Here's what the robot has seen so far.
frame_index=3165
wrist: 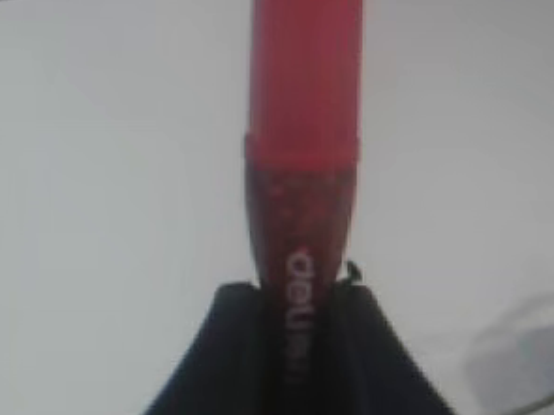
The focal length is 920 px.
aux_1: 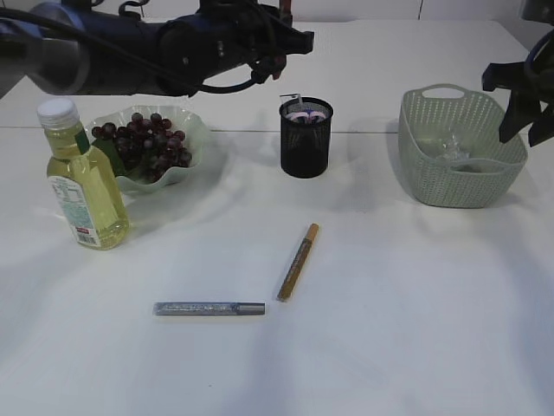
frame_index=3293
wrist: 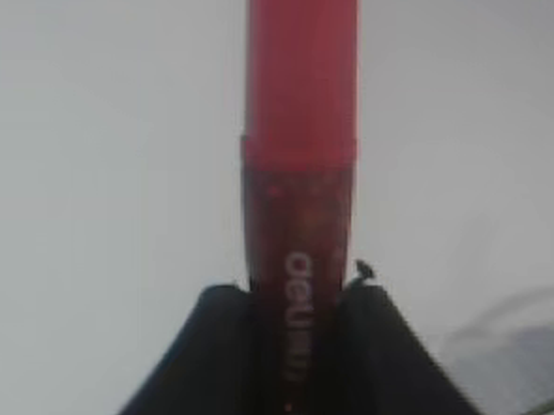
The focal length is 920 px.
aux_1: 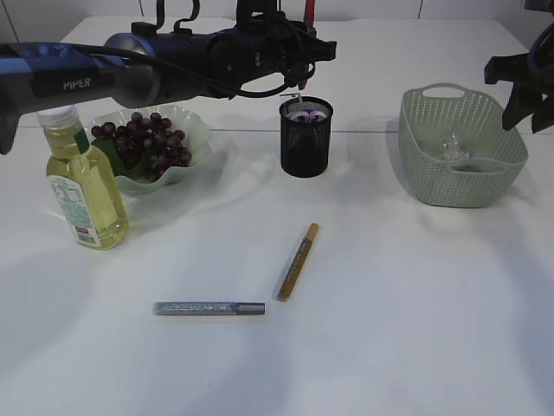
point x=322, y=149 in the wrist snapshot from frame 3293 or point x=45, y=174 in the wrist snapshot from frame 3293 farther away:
point x=45, y=174 in the wrist snapshot from frame 3293
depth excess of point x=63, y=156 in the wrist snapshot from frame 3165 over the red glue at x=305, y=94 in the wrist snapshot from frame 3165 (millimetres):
503
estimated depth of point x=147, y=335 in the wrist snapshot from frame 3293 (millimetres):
405
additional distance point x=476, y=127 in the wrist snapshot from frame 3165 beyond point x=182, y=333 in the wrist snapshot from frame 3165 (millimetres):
169
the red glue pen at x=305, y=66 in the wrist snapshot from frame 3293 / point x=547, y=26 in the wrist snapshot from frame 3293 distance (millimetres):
622
